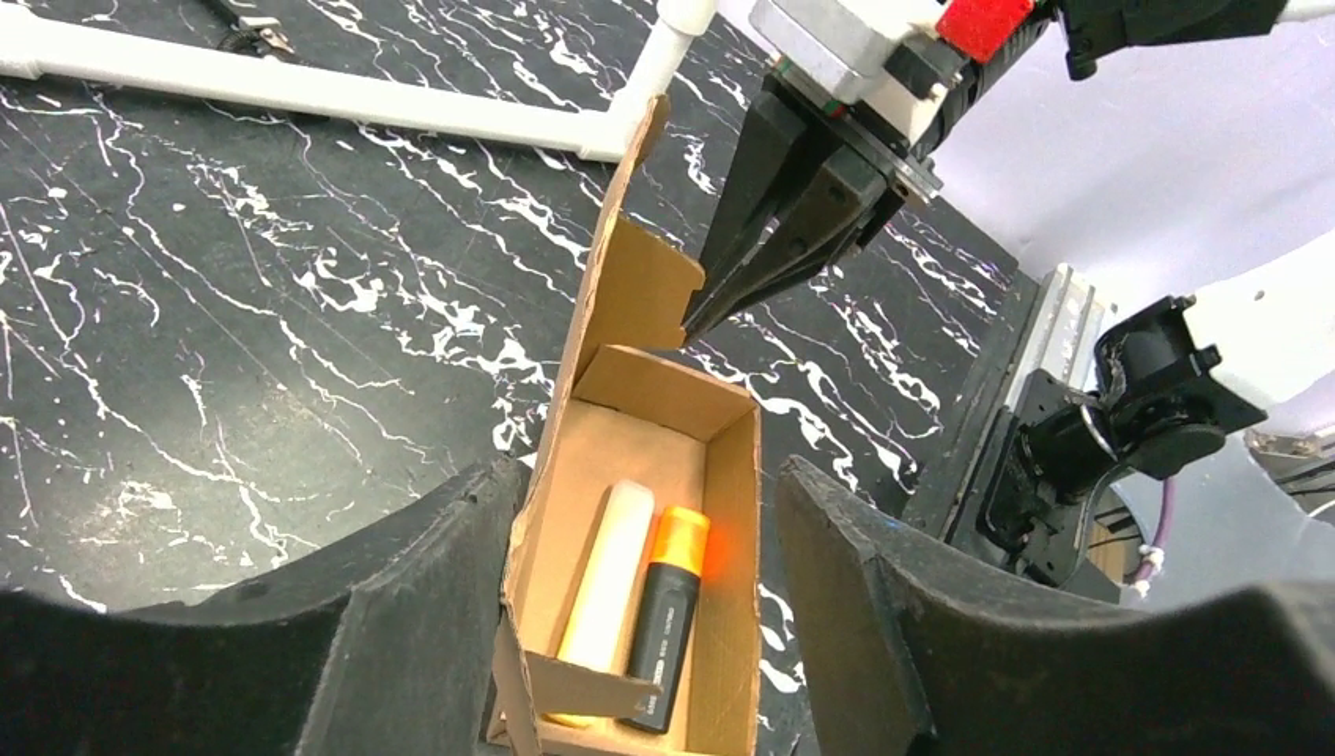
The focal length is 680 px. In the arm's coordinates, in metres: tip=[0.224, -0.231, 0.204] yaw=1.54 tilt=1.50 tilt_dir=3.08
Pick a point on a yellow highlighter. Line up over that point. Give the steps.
Yellow highlighter: at (591, 637)
Going straight down, the gripper lands at: (474, 661)
Offset right in the picture ≈ 0.046 m
Offset up in the picture ≈ 0.011 m
Picture right, in the arm's axes = (cos(yaw), sin(yaw)) = (cos(1.54), sin(1.54)) = (0.031, 1.000)
Picture up, in the arm's axes = (-sin(yaw), cos(yaw)) = (-1.000, 0.031)
Move = offset right * picture right + offset up * picture up = 0.046 * (0.031, 1.000) + 0.011 * (-1.000, 0.031) = (-0.010, 0.046) m
Target = tip + move = (0.224, -0.231) + (-0.010, 0.046) = (0.214, -0.185) m
Distance to move = sqrt((-0.010)^2 + 0.046^2) = 0.047 m
Lined up already (within 0.02 m)? 0.047 >= 0.02, so no
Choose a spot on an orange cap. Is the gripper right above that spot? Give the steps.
Orange cap: at (684, 526)
Going straight down, the gripper lands at: (474, 661)
Offset right in the picture ≈ 0.092 m
Offset up in the picture ≈ 0.071 m
Picture right, in the arm's axes = (cos(yaw), sin(yaw)) = (cos(1.54), sin(1.54)) = (0.031, 1.000)
Picture up, in the arm's axes = (-sin(yaw), cos(yaw)) = (-1.000, 0.031)
Move = offset right * picture right + offset up * picture up = 0.092 * (0.031, 1.000) + 0.071 * (-1.000, 0.031) = (-0.068, 0.094) m
Target = tip + move = (0.224, -0.231) + (-0.068, 0.094) = (0.156, -0.137) m
Distance to move = sqrt((-0.068)^2 + 0.094^2) = 0.116 m
Lined up (within 0.02 m)? 0.116 >= 0.02, so no
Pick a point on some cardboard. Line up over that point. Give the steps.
Cardboard: at (650, 424)
Going straight down, the gripper lands at: (474, 661)
Offset right in the picture ≈ 0.079 m
Offset up in the picture ≈ 0.137 m
Picture right, in the arm's axes = (cos(yaw), sin(yaw)) = (cos(1.54), sin(1.54)) = (0.031, 1.000)
Picture up, in the arm's axes = (-sin(yaw), cos(yaw)) = (-1.000, 0.031)
Move = offset right * picture right + offset up * picture up = 0.079 * (0.031, 1.000) + 0.137 * (-1.000, 0.031) = (-0.135, 0.083) m
Target = tip + move = (0.224, -0.231) + (-0.135, 0.083) = (0.089, -0.148) m
Distance to move = sqrt((-0.135)^2 + 0.083^2) = 0.158 m
Lined up already (within 0.02 m)? 0.158 >= 0.02, so no
